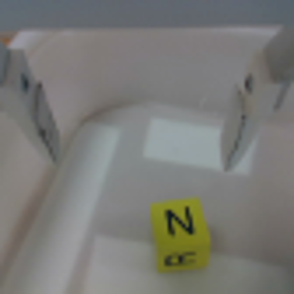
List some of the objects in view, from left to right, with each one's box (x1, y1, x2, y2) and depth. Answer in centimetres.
1. white plastic bin: [0, 28, 294, 294], 36.1 cm
2. yellow letter cube: [150, 200, 210, 273], 23.9 cm

